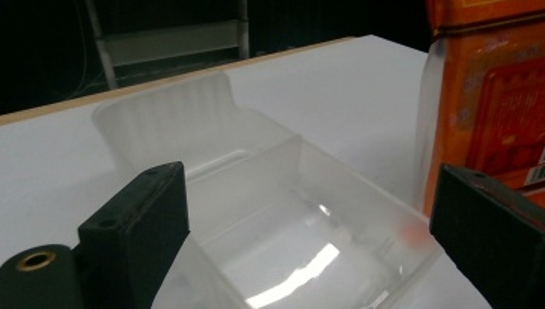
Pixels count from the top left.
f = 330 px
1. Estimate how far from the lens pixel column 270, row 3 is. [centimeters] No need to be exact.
177 cm.
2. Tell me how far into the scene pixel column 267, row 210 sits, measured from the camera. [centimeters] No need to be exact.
29 cm.
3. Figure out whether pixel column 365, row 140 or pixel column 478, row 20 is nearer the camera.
Pixel column 478, row 20.
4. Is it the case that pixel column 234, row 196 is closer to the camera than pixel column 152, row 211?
No.
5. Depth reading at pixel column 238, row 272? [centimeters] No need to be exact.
24 cm.
